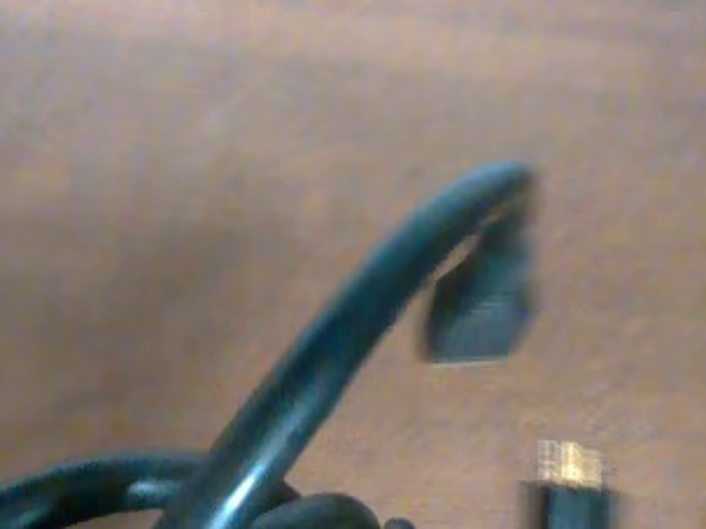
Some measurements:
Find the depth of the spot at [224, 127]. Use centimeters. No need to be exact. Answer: Its depth is about 35 cm.
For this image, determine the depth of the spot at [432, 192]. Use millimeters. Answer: 340 mm or so.
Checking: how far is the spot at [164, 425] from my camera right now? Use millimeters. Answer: 270 mm, roughly.
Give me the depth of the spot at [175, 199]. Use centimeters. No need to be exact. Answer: I'd estimate 32 cm.
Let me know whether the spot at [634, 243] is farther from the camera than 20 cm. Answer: yes
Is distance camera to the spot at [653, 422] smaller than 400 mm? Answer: yes
